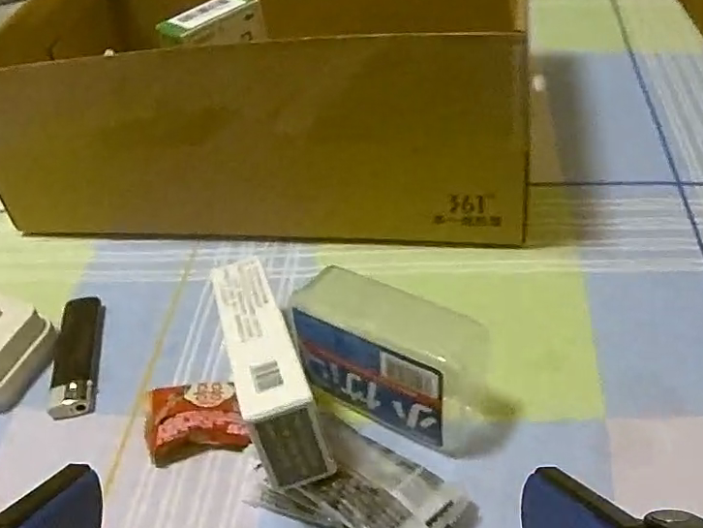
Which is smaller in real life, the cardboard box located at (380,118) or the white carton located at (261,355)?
the white carton
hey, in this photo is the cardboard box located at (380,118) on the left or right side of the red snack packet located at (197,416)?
right
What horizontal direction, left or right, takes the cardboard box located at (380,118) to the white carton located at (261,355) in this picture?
left
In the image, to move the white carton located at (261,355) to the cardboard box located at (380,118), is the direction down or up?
up
